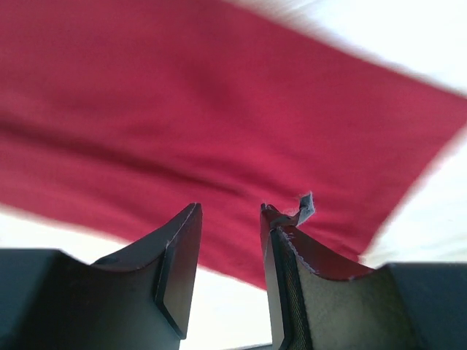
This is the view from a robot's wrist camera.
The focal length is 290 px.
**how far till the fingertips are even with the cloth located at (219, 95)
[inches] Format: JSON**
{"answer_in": 3.8}

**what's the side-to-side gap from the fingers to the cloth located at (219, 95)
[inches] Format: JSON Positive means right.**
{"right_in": -0.4}

